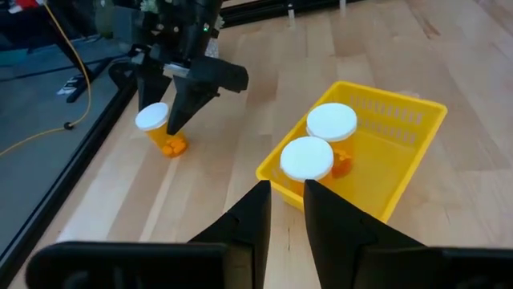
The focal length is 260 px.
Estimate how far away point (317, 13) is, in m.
0.538
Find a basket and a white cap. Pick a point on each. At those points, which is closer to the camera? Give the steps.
Basket: pixel (399, 119), depth ≈ 26.4 cm
White cap: pixel (307, 153), depth ≈ 20.8 cm
Depths: 20.8 < 26.4
Closer to the camera: white cap
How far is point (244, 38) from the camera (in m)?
0.538
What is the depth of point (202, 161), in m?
0.335
